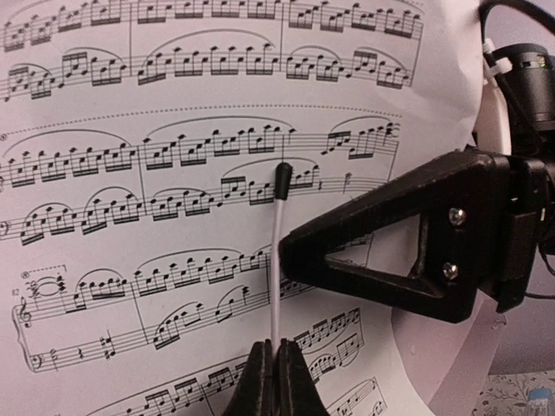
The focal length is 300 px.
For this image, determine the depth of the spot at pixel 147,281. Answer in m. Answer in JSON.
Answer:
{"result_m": 0.092}
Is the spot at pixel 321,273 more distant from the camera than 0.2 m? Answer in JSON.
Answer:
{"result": false}
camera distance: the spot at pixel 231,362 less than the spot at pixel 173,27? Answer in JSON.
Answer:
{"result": false}
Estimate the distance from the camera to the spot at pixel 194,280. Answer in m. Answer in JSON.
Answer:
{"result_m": 0.101}
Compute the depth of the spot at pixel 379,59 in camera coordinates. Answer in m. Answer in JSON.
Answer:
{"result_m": 0.104}
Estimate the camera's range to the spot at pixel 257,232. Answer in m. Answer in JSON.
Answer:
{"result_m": 0.106}
